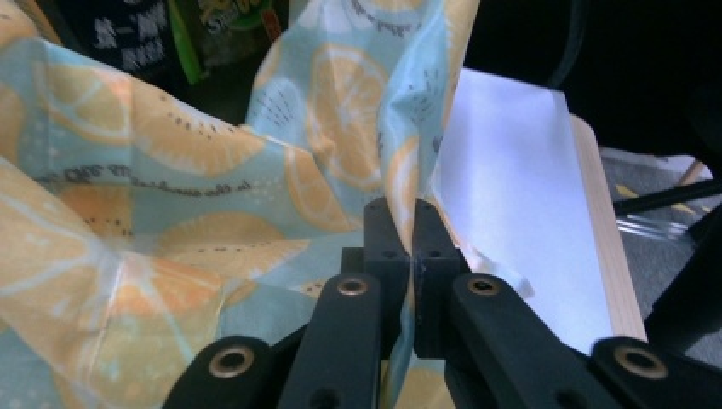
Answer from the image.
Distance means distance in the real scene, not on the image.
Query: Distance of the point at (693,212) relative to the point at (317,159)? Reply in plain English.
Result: The actual distance between the point at (317,159) and the point at (693,212) is close to 161.8 cm.
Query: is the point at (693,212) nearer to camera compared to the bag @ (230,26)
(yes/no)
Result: no
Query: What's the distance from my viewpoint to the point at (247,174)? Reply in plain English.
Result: Looking through the camera, the point at (247,174) is about 16.1 cm away.
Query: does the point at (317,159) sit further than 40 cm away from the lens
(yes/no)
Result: no
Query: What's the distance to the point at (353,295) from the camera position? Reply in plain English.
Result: Looking through the camera, the point at (353,295) is about 6.9 cm away.
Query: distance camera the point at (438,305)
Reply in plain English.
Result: The depth of the point at (438,305) is 7.9 cm.
